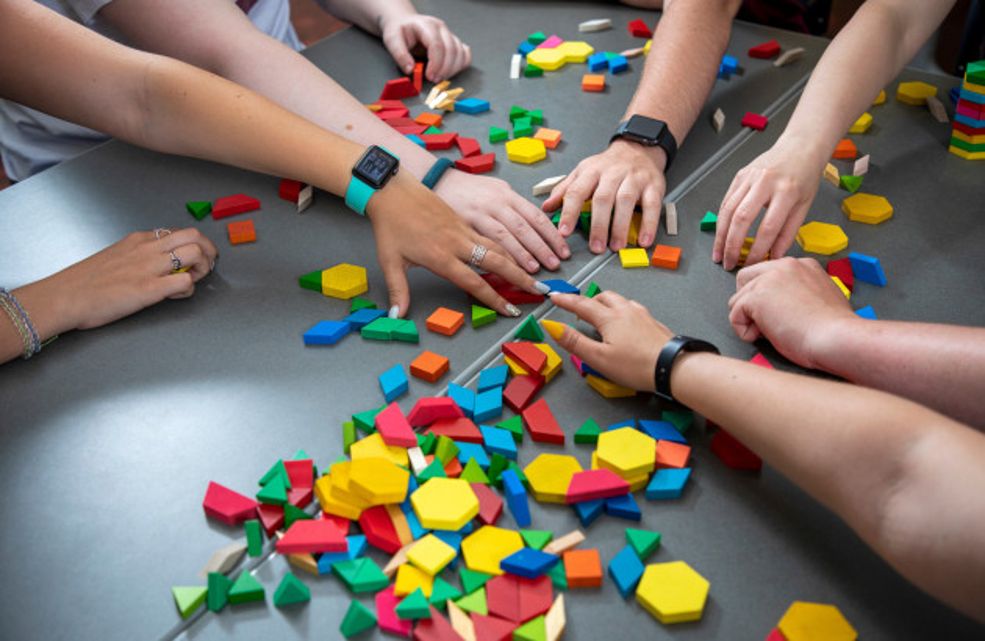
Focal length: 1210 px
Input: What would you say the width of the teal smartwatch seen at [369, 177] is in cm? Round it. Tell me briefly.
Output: Best guess: 3 centimetres.
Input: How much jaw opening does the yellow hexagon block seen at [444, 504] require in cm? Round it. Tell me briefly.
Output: Roughly 5 centimetres.
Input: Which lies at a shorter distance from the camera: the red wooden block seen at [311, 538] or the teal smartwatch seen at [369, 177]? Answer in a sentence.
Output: The red wooden block is nearer.
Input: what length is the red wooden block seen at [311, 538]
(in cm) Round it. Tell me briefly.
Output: About 5 centimetres.
